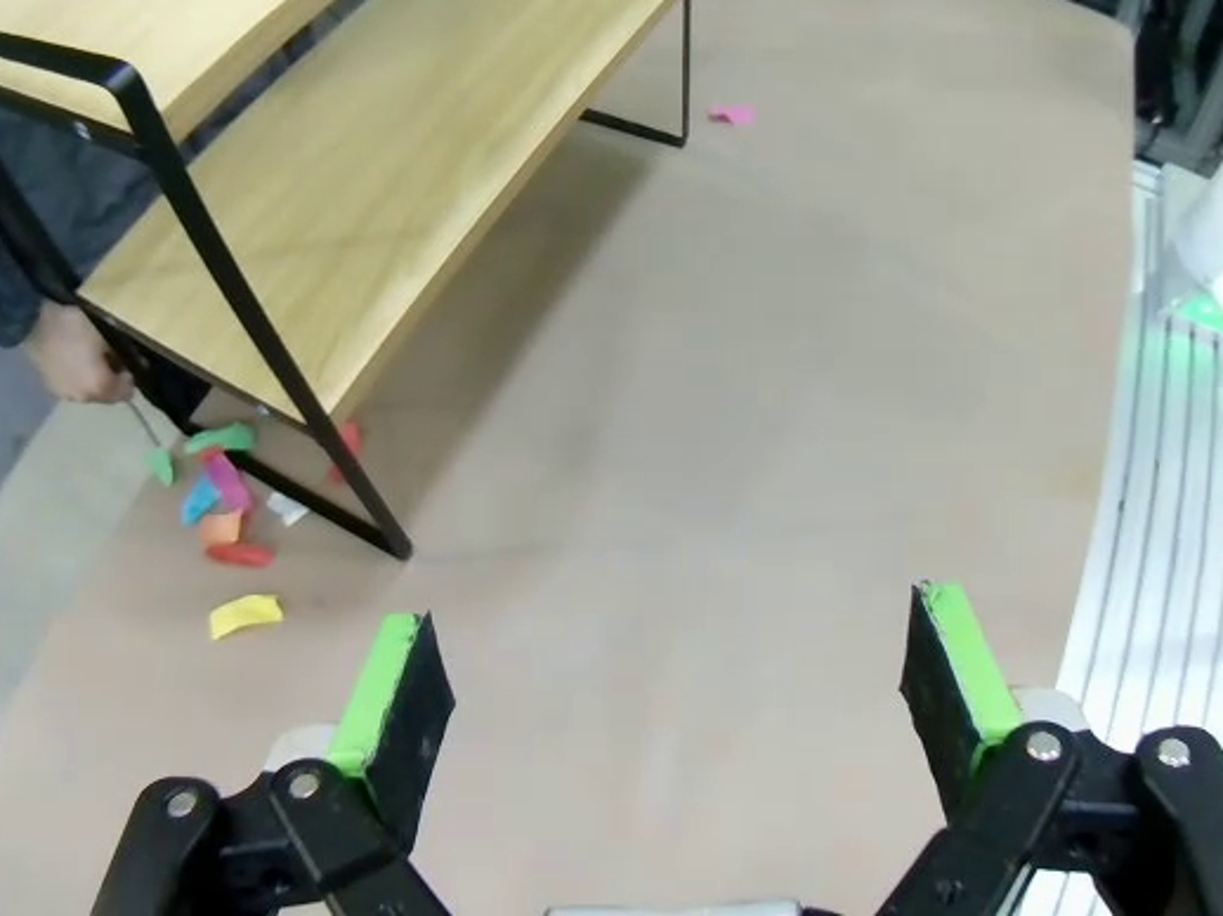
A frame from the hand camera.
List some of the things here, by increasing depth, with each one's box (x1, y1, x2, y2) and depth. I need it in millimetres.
1. yellow paper piece: [208, 595, 283, 640], 483 mm
2. red paper piece: [205, 543, 276, 569], 508 mm
3. orange paper piece: [198, 510, 243, 548], 522 mm
4. blue paper piece: [182, 475, 220, 526], 534 mm
5. pink paper piece: [205, 453, 253, 512], 536 mm
6. green paper piece: [184, 423, 255, 456], 562 mm

